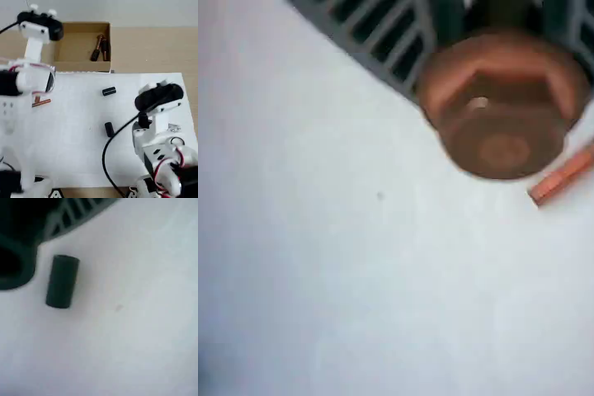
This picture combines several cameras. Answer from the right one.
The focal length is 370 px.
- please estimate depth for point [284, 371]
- 28.6cm
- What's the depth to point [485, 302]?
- 28.4cm
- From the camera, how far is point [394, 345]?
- 28.5cm
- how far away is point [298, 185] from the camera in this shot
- 28.8cm
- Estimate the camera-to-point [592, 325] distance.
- 27.6cm
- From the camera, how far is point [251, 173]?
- 28.8cm
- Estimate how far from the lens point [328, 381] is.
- 28.5cm
